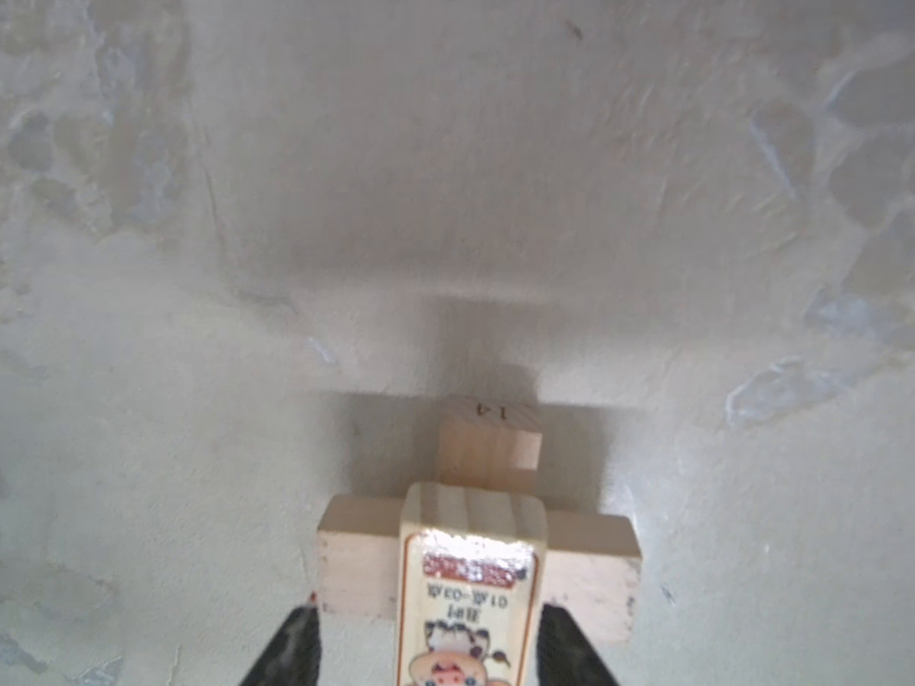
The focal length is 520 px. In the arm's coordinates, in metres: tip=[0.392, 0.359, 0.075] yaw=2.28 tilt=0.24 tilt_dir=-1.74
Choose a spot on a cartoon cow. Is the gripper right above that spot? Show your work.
Cartoon cow: at (450, 677)
Going straight down, the gripper lands at: (433, 594)
Gap right in the image ≈ 0.004 m
Gap up in the image ≈ -0.020 m
Image right, in the arm's axes = (cos(yaw), sin(yaw)) = (cos(2.28), sin(2.28)) = (-0.651, 0.759)
Image up, in the arm's axes = (-sin(yaw), cos(yaw)) = (-0.759, -0.651)
Move = gap right × image right + gap up × image up = 0.004 × (-0.651, 0.759) + (-0.020) × (-0.759, -0.651) = (0.013, 0.016) m
New position = tip + move = (0.392, 0.359) + (0.013, 0.016) = (0.405, 0.375) m
Length of the move = √(0.013² + 0.016²) = 0.021 m
Lined up (within 0.02 m)? 0.021 ≥ 0.02, so no
